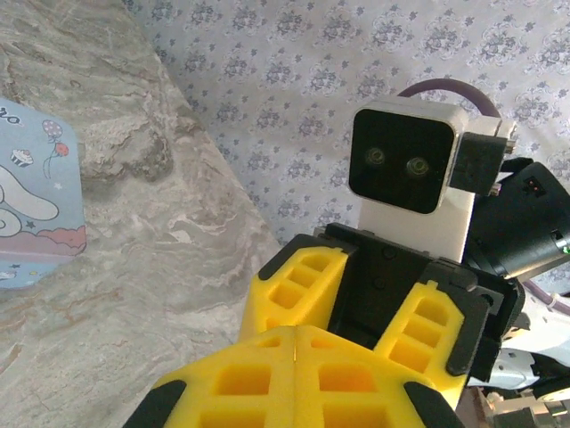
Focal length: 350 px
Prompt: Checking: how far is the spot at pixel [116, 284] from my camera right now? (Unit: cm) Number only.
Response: 35.9

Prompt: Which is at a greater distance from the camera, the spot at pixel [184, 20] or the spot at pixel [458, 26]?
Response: spot at pixel [184, 20]

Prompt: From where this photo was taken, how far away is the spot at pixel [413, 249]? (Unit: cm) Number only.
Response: 16.3

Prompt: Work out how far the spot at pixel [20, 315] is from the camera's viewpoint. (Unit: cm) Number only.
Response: 27.6

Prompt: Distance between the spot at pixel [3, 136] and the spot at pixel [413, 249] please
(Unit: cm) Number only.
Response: 29.1

